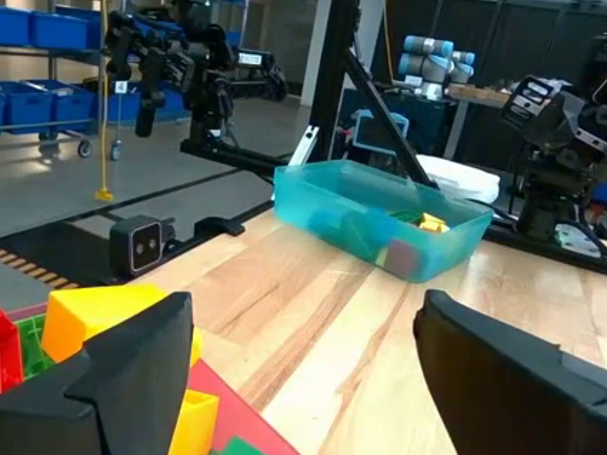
Q: Could you tell me how far apart the surface at (117,398) and the surface at (329,104) really are?
A: Somewhere around 29.3 inches.
Q: Need the closer of the surface at (329,104) and the surface at (117,398) to the camera.
A: the surface at (117,398)
Q: How far apart, point to point, are the surface at (450,318) and the surface at (372,320)?
A: Just about 14.7 inches.
